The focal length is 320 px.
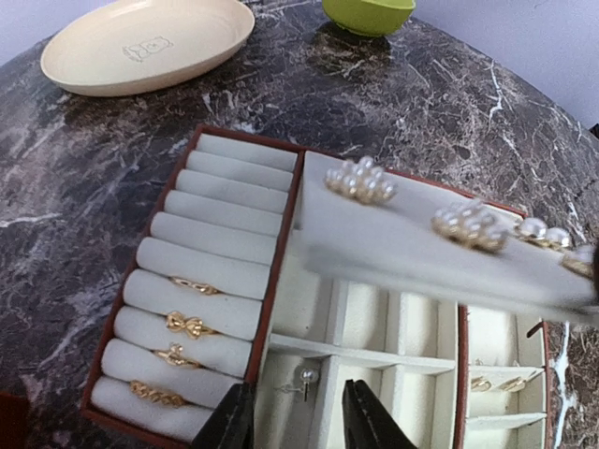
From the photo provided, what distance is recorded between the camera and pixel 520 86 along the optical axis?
1.119 ft

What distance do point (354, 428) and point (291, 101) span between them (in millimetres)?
214

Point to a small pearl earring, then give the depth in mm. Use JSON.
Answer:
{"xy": [310, 378], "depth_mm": 129}

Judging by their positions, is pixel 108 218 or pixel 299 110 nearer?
pixel 108 218

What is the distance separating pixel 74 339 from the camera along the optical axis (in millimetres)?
123

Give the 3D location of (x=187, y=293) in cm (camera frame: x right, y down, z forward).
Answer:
(-4.1, 2.7, 12.1)

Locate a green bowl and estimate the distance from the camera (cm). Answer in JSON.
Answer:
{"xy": [370, 14], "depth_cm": 27.5}

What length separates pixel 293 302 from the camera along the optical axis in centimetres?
14.2

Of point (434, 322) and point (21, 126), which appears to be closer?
point (434, 322)

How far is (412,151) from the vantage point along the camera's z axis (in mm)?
219

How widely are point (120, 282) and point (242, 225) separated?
6.9cm

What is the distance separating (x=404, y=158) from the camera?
214 mm

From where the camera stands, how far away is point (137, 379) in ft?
0.334

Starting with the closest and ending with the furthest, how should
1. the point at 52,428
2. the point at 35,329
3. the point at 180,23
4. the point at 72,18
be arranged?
the point at 52,428 < the point at 35,329 < the point at 180,23 < the point at 72,18

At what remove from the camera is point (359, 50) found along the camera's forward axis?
294mm

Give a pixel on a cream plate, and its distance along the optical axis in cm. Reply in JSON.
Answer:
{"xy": [141, 43], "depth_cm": 25.1}

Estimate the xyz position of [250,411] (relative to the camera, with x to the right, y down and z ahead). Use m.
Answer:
(-0.013, 0.060, 0.092)

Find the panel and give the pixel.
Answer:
(413, 248)

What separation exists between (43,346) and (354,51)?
0.347 meters

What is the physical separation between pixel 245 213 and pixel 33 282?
0.406 feet

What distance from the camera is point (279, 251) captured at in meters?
0.137
